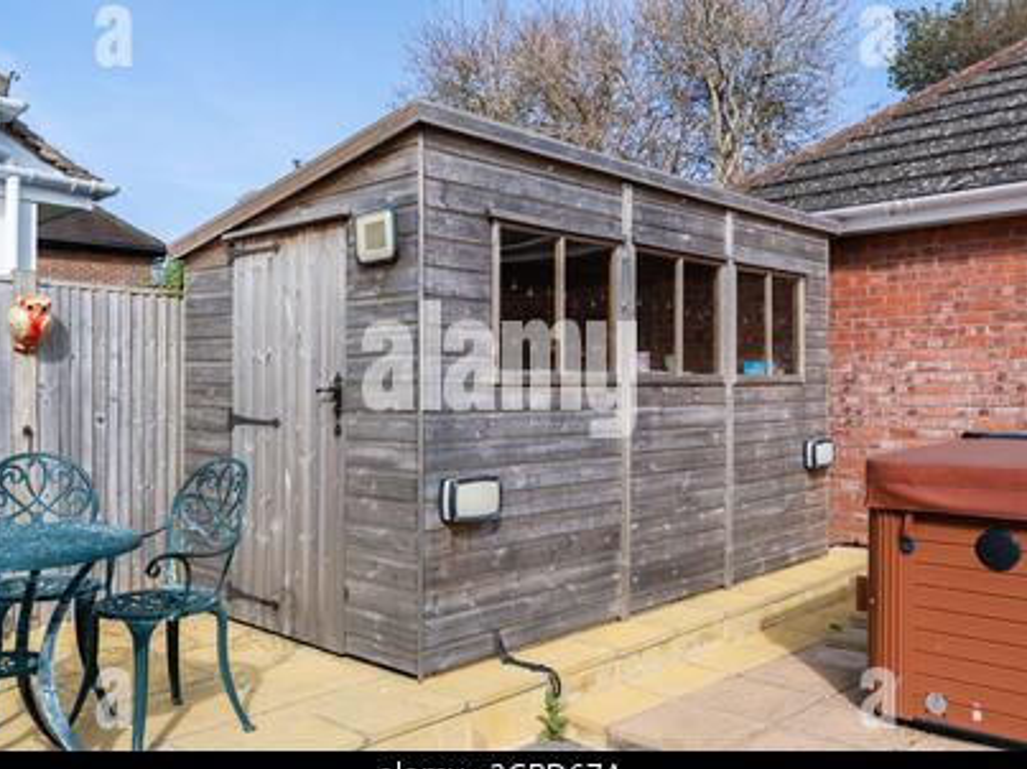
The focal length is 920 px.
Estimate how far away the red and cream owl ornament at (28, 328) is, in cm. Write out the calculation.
Opposite edges: (30, 294), (30, 354)
Physical size ~ 28.8 cm
Size in the image = 354 - 294 = 60 px
Depth = focal length * physical size / size in the image = 920 * 28.8 / 60 = 441.6 cm
